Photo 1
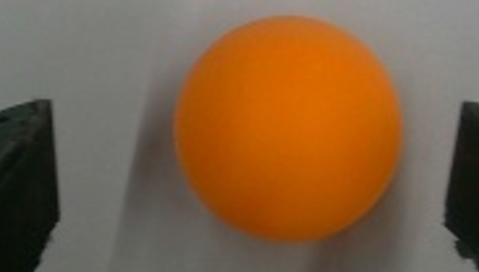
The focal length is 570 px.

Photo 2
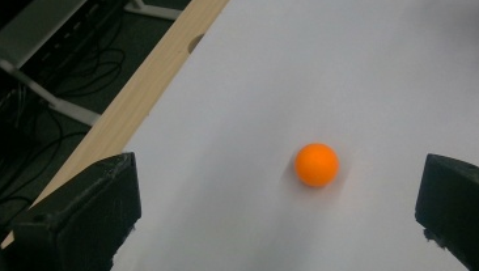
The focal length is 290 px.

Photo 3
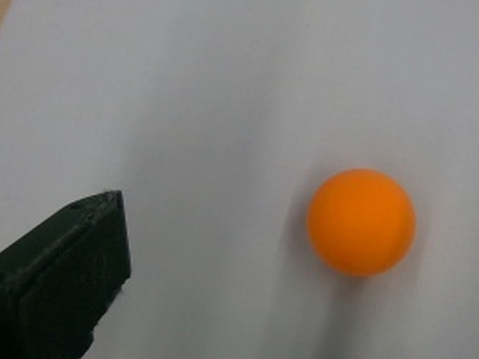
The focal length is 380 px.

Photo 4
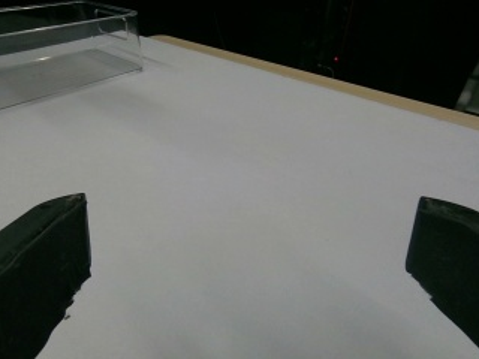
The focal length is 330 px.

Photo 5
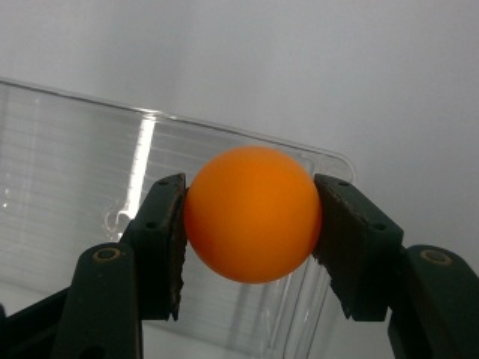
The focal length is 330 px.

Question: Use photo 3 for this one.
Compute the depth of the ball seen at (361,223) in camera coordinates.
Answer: Close to 13 cm.

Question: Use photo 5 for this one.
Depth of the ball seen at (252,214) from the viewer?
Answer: 8 cm.

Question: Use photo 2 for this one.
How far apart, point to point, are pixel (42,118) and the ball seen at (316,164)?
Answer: Roughly 173 cm.

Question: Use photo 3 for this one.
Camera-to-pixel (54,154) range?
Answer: I'd estimate 22 cm.

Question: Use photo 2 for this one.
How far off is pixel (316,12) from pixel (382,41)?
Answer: 11 cm or so.

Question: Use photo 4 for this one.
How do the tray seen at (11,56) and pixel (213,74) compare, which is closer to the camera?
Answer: Pretty sure it's the tray seen at (11,56).

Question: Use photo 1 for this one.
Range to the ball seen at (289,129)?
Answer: Somewhere near 9 cm.

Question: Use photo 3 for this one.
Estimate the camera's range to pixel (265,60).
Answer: It's 19 cm away.

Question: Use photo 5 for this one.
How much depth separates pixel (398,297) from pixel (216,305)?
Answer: Pixel (216,305) is 17 cm farther back.

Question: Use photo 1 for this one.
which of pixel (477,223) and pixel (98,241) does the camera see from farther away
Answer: Pixel (98,241).

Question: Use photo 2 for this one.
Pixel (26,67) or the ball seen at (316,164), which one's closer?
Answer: The ball seen at (316,164) is closer.

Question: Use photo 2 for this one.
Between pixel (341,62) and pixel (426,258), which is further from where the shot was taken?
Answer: The more distant is pixel (341,62).

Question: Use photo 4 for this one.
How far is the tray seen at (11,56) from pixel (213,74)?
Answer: I get 25 cm.

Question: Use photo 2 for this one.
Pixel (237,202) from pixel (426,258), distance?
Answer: Roughly 17 cm.

